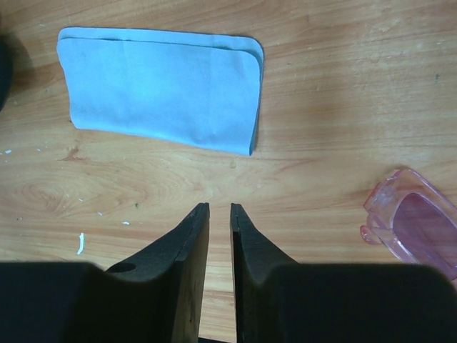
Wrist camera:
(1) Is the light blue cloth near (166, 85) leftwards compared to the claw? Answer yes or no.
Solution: yes
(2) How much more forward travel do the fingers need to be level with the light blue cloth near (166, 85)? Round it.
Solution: 8 cm
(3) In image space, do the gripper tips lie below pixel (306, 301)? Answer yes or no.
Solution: no
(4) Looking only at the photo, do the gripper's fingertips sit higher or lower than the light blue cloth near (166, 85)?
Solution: lower
